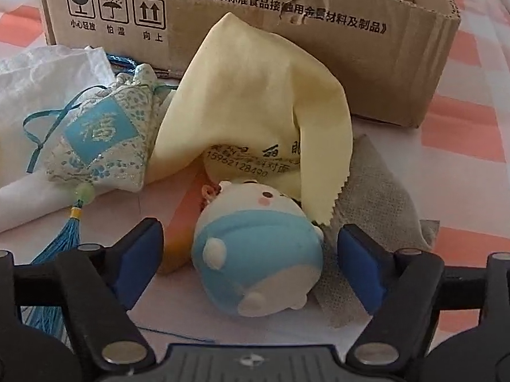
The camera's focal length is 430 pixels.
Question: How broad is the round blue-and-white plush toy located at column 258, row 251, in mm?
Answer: 42mm

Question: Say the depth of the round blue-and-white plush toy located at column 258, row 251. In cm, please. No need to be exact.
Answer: 13cm

